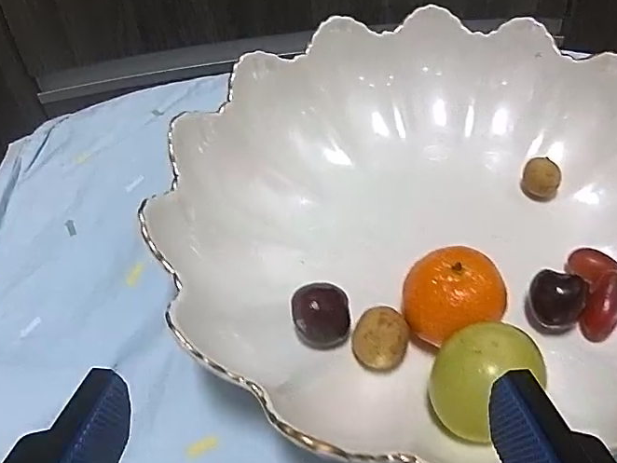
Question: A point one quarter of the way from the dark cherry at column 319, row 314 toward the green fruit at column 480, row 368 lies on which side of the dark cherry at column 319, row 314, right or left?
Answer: right

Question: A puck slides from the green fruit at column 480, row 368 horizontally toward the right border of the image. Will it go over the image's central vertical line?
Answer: no

